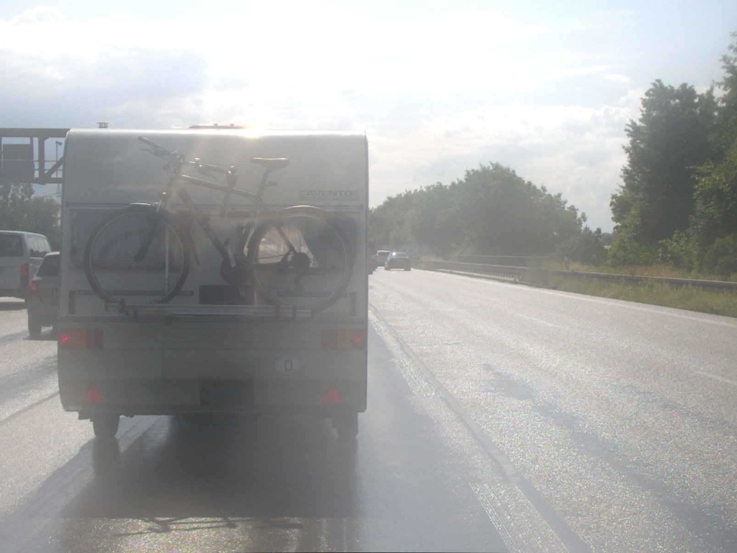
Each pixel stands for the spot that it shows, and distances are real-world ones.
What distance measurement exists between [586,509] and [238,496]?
7.24 feet

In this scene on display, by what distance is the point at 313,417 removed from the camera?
1086cm

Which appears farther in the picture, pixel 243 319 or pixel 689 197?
pixel 689 197

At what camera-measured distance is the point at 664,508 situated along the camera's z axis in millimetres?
9358

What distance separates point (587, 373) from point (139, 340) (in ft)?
33.1

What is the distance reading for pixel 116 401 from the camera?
10.8m

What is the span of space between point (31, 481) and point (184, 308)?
60.9 inches

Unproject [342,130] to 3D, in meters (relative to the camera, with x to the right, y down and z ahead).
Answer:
(-0.18, -1.01, 11.03)

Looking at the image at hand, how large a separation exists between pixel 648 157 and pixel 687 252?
1054cm

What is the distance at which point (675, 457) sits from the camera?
1184 cm

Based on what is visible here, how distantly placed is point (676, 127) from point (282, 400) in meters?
57.7

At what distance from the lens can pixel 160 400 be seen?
35.2 feet

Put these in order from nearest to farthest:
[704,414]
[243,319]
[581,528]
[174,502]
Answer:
[581,528] < [174,502] < [243,319] < [704,414]

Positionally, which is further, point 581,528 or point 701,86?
point 701,86

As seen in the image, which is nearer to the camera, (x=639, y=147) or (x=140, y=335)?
(x=140, y=335)

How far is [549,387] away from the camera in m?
17.7

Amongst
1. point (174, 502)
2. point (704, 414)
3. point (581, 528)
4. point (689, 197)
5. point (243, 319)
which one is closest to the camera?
point (581, 528)

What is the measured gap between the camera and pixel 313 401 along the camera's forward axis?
10.7 metres

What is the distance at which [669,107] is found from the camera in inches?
2648

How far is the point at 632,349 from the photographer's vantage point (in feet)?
80.6

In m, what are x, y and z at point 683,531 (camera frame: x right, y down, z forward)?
(1.69, 1.36, 8.50)

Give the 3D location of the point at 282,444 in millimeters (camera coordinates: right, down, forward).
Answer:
(-592, 1141, 10846)

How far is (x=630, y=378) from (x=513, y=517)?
33.3 ft
